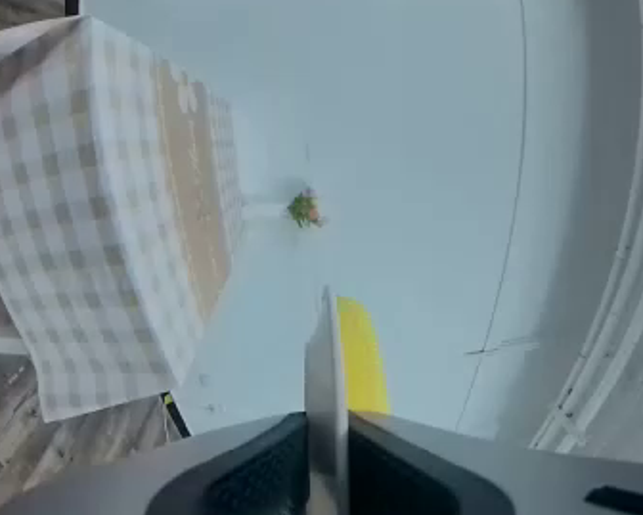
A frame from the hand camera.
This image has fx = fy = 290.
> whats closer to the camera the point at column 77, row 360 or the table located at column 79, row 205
the table located at column 79, row 205
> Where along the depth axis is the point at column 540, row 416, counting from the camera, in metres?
2.231 m
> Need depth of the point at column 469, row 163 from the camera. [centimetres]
132.6 cm
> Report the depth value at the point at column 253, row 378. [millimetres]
1664 mm
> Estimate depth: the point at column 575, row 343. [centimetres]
190.6 cm
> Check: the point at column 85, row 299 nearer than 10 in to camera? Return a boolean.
false
